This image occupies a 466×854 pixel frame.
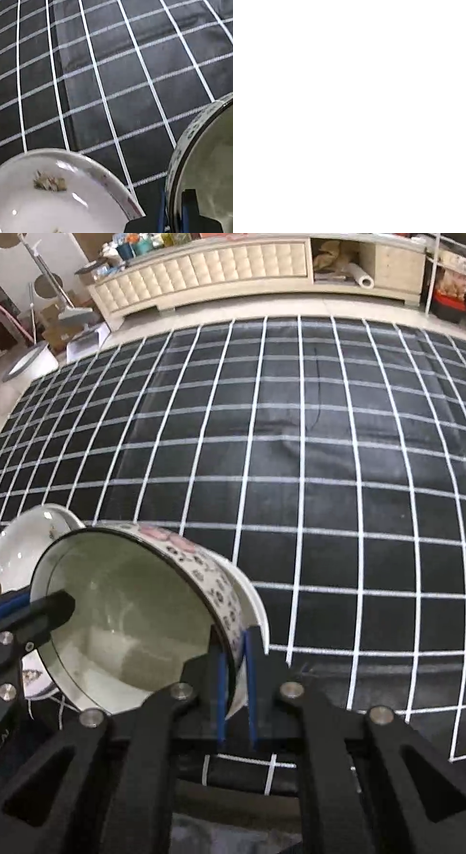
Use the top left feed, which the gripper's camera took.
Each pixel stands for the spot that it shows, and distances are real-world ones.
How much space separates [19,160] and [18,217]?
5.7cm

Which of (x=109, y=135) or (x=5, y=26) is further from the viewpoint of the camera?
(x=5, y=26)

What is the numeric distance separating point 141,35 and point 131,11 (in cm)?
4.5

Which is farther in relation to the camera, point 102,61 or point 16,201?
point 102,61

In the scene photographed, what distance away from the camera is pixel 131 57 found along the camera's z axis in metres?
0.29

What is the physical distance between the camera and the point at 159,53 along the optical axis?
0.28 meters

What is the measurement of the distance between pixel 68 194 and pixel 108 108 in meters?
0.10

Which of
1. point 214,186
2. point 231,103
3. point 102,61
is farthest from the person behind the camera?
point 102,61

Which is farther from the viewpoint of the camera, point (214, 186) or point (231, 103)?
point (214, 186)

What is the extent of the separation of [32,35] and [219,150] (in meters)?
0.31

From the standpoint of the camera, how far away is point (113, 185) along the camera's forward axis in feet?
0.63

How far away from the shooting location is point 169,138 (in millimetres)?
242

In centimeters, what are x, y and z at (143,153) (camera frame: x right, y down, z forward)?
(2.5, 3.5, 24.3)

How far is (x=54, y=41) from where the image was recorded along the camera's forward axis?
0.33 metres

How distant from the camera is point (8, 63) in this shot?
0.34 metres

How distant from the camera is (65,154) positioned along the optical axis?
21.1 centimetres

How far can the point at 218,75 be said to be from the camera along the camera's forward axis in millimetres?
253

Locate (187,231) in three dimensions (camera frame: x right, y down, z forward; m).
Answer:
(0.024, 0.041, 0.087)

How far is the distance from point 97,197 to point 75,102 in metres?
0.12

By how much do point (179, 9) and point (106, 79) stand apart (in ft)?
0.41

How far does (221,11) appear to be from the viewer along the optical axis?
285mm

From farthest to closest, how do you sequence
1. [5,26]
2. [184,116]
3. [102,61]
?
1. [5,26]
2. [102,61]
3. [184,116]

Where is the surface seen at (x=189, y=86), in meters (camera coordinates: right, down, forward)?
(0.072, -0.030, 0.257)
